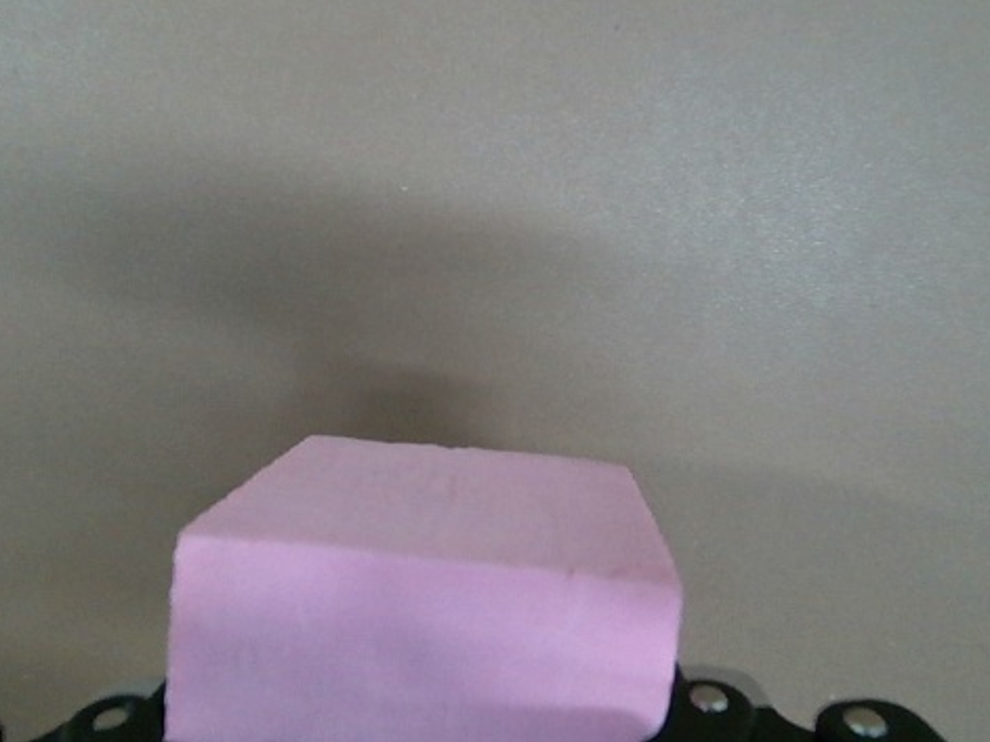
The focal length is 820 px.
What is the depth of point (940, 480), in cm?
24.1
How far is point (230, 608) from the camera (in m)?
0.104
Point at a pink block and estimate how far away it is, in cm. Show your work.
Location: (419, 629)
Edges: (171, 627), (677, 627)
Span in the image = 677 - 171 = 506 px
Real span ≈ 6.5 cm
Depth = focal length × real span / span in the image = 820 × 6.5 / 506 = 10.5 cm
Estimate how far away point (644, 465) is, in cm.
24.5
